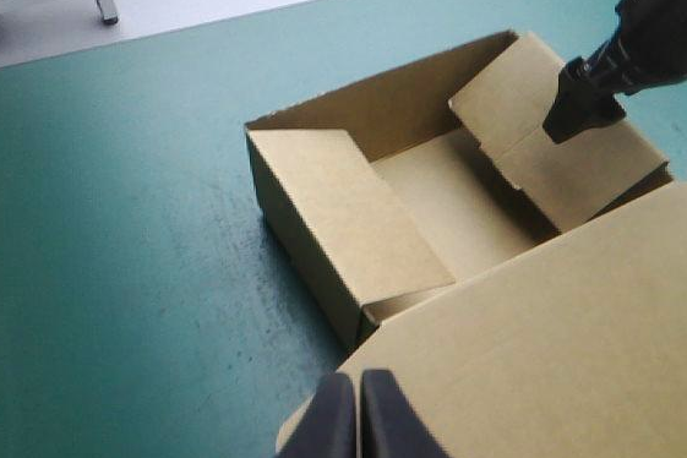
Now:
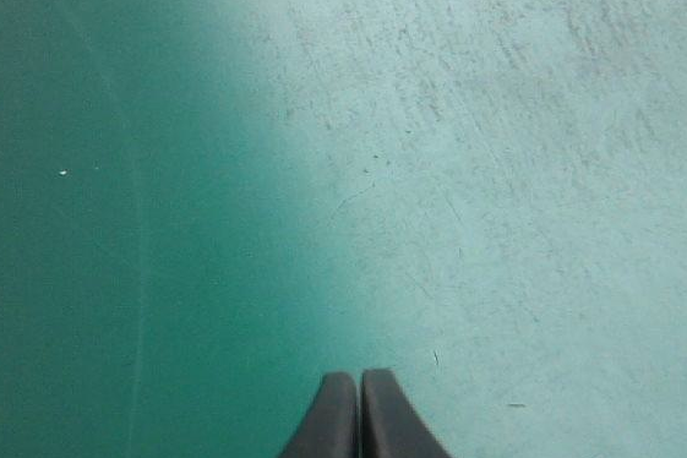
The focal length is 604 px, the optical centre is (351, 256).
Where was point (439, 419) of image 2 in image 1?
out of view
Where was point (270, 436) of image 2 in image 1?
out of view
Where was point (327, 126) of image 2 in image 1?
[196, 324]
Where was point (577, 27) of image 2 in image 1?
hidden
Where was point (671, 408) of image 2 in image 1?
out of view
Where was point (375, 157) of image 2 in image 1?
[238, 354]
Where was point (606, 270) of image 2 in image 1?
hidden
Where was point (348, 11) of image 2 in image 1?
[217, 219]
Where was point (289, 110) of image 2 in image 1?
[162, 308]
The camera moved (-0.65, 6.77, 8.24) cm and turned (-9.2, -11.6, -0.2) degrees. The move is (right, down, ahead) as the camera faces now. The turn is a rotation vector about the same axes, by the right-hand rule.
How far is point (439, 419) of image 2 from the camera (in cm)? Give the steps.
Match in image 1: out of view, so can't triangulate
Depth by eye ≈ 34.5 cm
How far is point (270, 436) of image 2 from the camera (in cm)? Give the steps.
Match in image 1: out of view, so can't triangulate
Depth by eye ≈ 35.6 cm
